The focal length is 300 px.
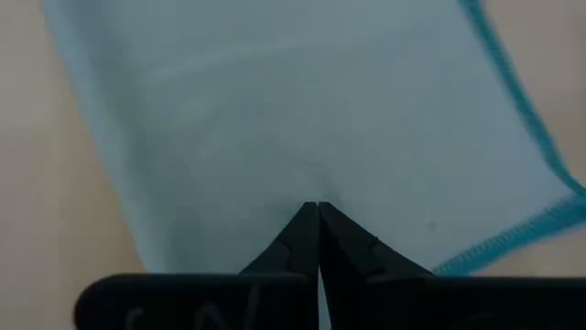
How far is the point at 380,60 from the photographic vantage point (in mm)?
128

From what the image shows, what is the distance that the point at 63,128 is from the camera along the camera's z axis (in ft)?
0.351

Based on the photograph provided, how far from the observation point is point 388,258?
0.065 meters

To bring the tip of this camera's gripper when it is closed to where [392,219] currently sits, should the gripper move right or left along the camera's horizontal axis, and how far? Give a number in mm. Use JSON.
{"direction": "right", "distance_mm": 29}

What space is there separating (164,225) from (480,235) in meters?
0.128

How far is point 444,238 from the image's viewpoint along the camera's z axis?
0.401 ft

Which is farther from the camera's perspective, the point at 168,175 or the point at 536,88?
the point at 536,88

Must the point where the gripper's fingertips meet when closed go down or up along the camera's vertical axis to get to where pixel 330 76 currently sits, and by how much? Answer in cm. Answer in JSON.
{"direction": "up", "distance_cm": 5.7}

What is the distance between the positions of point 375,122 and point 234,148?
2.33 inches

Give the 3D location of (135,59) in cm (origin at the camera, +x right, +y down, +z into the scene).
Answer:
(-6.2, -4.2, 11.4)

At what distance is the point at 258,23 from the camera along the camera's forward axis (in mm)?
123

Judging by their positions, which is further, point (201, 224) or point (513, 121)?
point (513, 121)

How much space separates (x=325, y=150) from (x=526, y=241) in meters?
0.097

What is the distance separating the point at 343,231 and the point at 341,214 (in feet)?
0.044

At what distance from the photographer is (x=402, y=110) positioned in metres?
0.127

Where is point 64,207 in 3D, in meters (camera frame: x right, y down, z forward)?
(-0.082, 0.014, 0.104)

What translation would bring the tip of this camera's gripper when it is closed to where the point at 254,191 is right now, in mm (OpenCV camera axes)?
(-26, -10, 4)

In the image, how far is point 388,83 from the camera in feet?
0.418

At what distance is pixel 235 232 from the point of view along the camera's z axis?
0.364 ft

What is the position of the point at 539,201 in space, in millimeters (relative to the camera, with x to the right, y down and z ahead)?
(109, 15, 131)

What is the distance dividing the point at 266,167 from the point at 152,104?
0.163 ft

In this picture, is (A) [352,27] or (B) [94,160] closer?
(B) [94,160]

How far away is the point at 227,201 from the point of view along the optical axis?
112mm

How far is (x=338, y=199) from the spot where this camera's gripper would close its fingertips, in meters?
0.013

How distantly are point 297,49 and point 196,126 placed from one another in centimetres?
5.2
